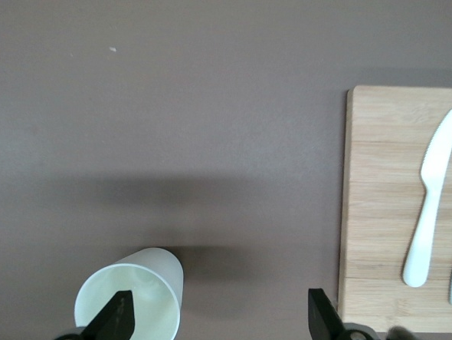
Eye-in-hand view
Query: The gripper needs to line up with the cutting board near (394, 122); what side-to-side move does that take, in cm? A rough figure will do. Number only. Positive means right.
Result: 16
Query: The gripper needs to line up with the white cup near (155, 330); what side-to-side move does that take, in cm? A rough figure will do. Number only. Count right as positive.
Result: -6
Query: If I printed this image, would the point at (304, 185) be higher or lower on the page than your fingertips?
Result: higher
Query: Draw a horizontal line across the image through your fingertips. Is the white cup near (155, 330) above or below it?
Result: below
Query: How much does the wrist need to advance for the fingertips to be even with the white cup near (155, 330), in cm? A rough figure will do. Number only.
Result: 7
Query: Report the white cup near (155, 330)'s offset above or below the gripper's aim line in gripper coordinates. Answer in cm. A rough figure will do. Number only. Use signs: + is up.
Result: -7
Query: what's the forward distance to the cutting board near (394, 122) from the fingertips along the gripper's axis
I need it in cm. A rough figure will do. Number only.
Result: 13
